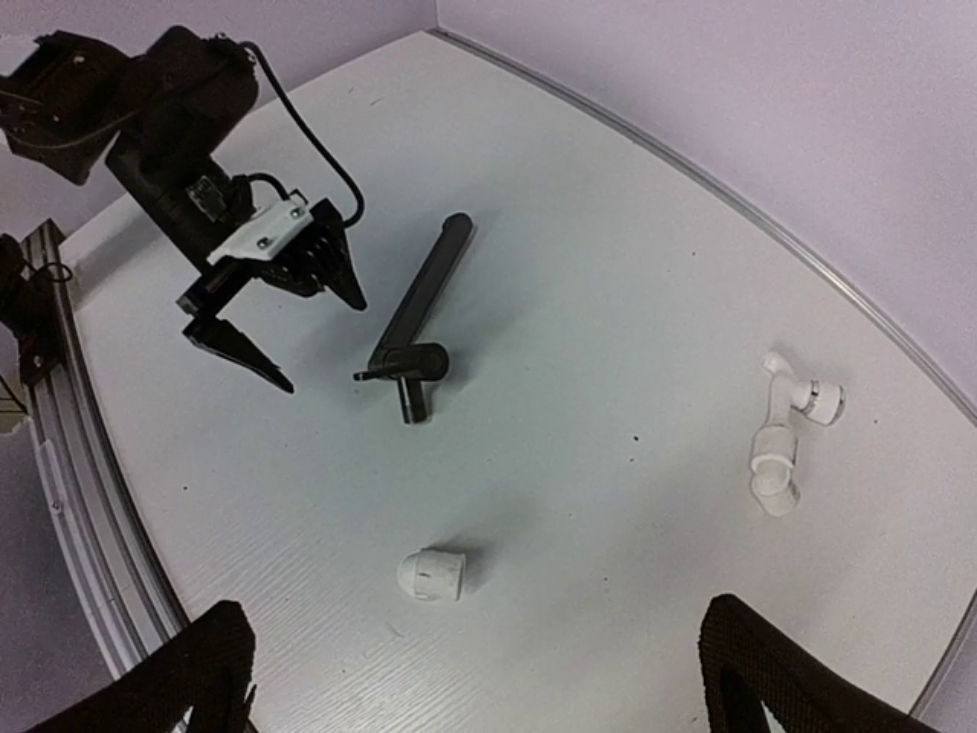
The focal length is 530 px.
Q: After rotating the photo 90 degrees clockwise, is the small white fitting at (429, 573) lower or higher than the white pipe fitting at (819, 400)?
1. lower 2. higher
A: 2.
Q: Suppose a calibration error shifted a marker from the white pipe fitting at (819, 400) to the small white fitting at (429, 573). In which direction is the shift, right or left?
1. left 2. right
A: 1.
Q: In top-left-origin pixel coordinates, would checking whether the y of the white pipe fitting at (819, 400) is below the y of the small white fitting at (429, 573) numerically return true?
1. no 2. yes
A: 2.
